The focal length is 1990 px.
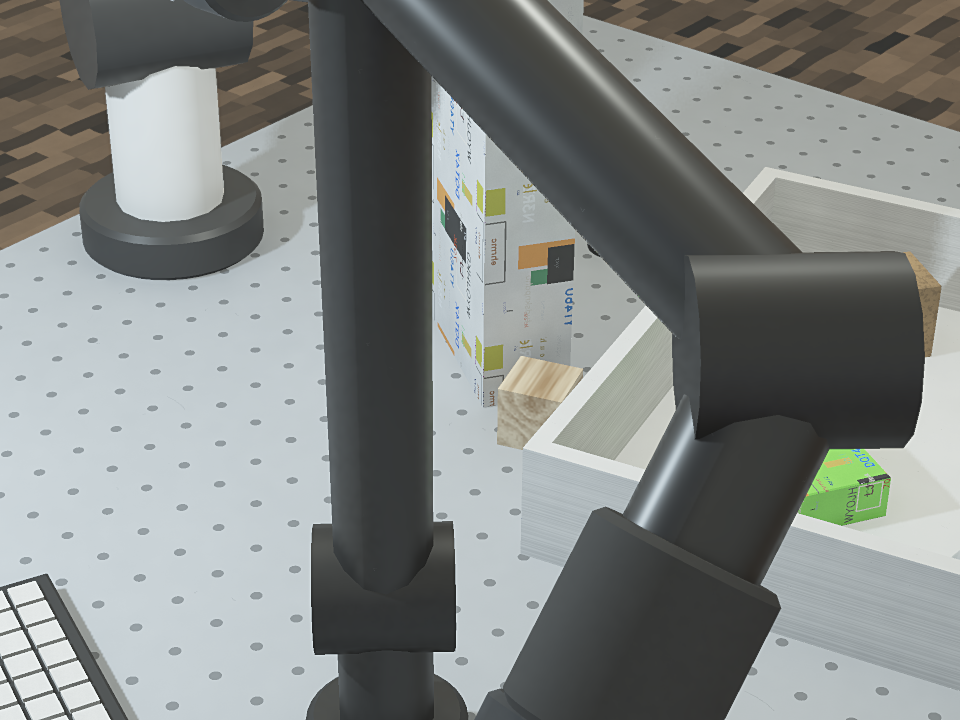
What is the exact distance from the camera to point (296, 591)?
3.705 feet

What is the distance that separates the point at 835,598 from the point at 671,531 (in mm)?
496

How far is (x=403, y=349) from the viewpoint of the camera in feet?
2.745

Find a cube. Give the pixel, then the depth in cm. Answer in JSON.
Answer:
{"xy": [531, 398], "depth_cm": 122.8}

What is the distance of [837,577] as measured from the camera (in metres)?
1.063

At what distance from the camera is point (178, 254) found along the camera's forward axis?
1.416m

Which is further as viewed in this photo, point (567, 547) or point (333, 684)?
point (567, 547)

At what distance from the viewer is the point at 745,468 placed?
596mm

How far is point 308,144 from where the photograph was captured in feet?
5.317

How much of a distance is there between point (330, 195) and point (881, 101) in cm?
267.2

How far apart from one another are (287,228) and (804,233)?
0.385 meters

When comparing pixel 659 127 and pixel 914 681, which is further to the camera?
pixel 914 681

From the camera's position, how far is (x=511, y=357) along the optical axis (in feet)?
4.188

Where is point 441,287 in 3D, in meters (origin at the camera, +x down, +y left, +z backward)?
(-0.049, 0.026, -1.349)

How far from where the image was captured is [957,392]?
4.283 feet

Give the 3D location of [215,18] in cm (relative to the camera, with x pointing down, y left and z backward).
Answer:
(-23.3, 18.0, -135.4)

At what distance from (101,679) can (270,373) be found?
12.93 inches
